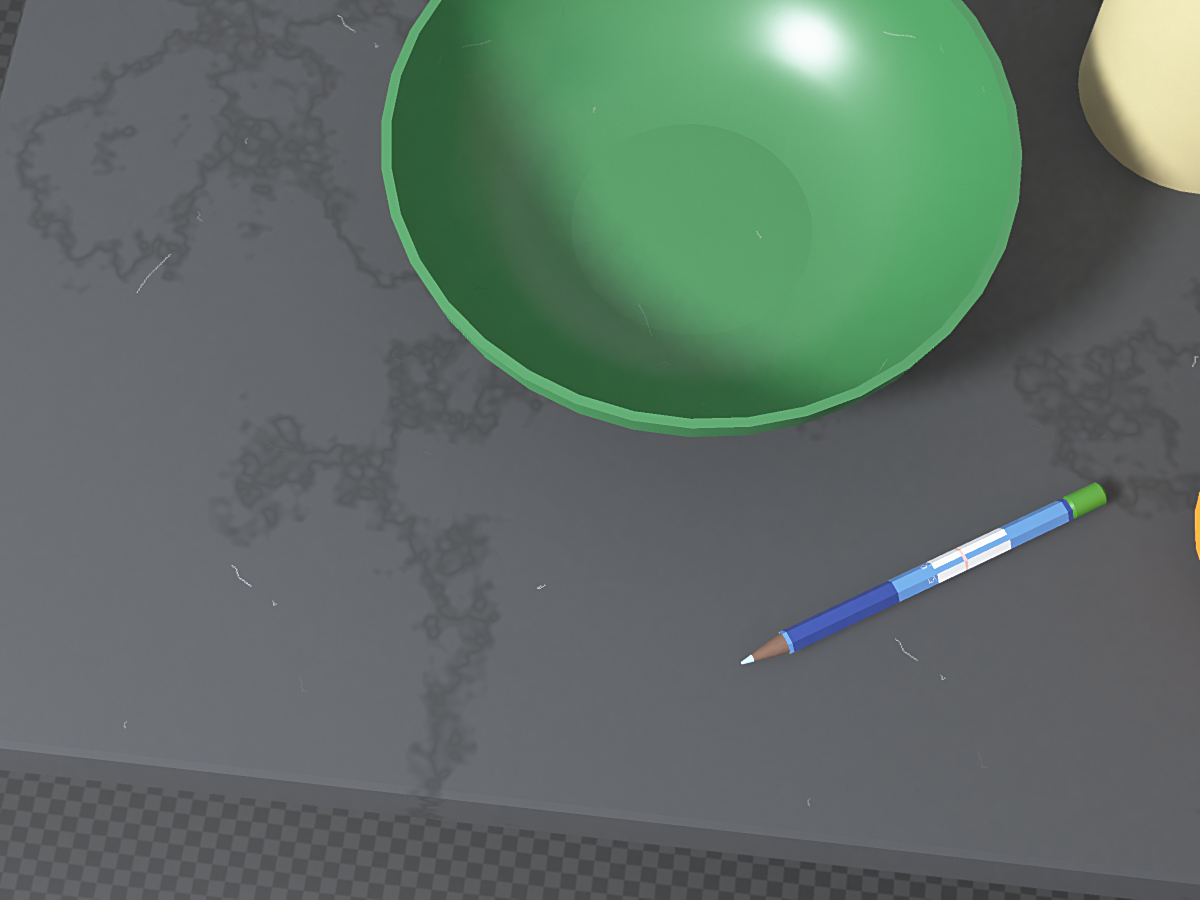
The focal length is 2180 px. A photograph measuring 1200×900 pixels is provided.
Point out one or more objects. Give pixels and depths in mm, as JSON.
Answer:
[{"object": "pencil", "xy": [932, 572], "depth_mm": 658}]

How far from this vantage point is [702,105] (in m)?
0.726

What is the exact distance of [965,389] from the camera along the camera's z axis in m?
0.691

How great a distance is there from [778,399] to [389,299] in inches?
5.16

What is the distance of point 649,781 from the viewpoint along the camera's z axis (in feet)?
2.092

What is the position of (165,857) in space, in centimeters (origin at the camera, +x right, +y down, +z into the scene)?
(-29.4, 27.6, 148.0)

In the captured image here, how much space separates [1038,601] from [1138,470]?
56mm

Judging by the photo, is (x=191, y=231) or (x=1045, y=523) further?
(x=191, y=231)

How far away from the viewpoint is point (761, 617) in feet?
2.161

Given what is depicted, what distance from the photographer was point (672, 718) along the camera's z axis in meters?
0.645

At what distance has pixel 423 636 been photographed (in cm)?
65.4

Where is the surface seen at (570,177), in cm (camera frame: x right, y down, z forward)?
(-1.0, -8.9, 71.4)

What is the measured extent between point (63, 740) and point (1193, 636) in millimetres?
338

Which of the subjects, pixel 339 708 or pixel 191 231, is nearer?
pixel 339 708

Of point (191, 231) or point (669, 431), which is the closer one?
point (669, 431)

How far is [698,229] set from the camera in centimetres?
70.8

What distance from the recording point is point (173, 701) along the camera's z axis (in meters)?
0.645
